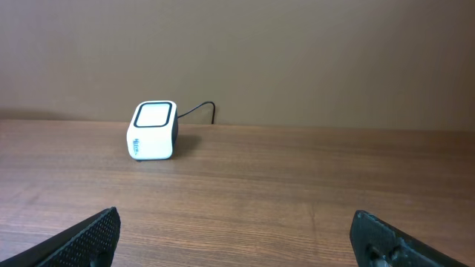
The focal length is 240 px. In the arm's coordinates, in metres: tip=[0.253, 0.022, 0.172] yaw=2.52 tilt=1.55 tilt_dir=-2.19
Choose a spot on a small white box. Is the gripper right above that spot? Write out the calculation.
Small white box: at (152, 132)
Where the gripper would land: below the picture
Offset right in the picture ~ -0.166 m
Offset up in the picture ~ 0.354 m
Picture right, in the arm's axes = (cos(yaw), sin(yaw)) = (cos(2.52), sin(2.52)) = (-0.813, 0.582)
Picture up, in the arm's axes = (-sin(yaw), cos(yaw)) = (-0.582, -0.813)
Move = offset right * picture right + offset up * picture up = -0.166 * (-0.813, 0.582) + 0.354 * (-0.582, -0.813) = (-0.071, -0.384) m
New position = tip + move = (0.253, 0.022) + (-0.071, -0.384) = (0.182, -0.362) m
Length of the move = sqrt((-0.071)**2 + (-0.384)**2) = 0.391 m
Lined up (within 0.02 m)? 0.391 >= 0.02, so no
